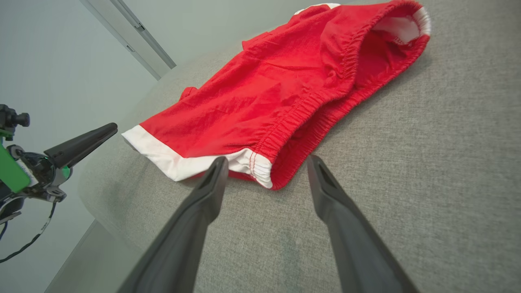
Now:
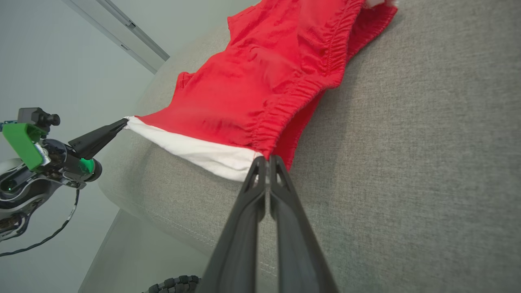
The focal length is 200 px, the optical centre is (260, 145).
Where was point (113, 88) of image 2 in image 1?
[111, 88]
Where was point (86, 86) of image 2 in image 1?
[83, 82]
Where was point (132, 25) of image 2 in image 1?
[141, 28]
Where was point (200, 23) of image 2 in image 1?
[210, 35]
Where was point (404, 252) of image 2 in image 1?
out of view
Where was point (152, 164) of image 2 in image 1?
[140, 184]
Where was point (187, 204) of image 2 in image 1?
hidden
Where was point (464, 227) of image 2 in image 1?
out of view
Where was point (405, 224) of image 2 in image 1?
out of view
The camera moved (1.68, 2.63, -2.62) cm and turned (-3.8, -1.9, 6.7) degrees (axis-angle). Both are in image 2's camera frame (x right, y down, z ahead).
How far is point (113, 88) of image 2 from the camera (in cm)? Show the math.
In image 1: (111, 88)
Lens distortion: small
Without the rotation = (111, 88) rotated by (3.8, 1.9, -6.7) degrees = (112, 92)
Parallax in y = 92 - 88 = 4 px, too small to triangulate
Depth by eye ≈ 83.9 cm
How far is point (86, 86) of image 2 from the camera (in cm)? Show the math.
In image 1: (83, 82)
Lens distortion: too large to triangulate
Depth by eye ≈ 77.1 cm
